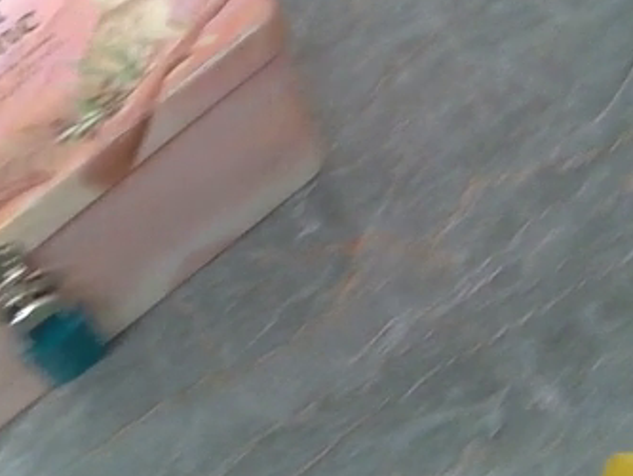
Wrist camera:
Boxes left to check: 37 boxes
Is it the spot at (519, 86) or the clasp seen at (4, 277) that's closer to the camera? Tell me briefly.
Answer:
The closer one is the clasp seen at (4, 277).
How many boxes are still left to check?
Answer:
There are 37 boxes left to check.
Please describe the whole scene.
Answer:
A pink box with a decorated lid sits at the upper left on a grey, stone-like surface with pale and orange-brown veins. A shiny metal piece and a teal object are at the front of the box. A bit of something yellow shows at the bottom right corner.
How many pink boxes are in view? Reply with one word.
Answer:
One
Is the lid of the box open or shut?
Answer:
It is shut.
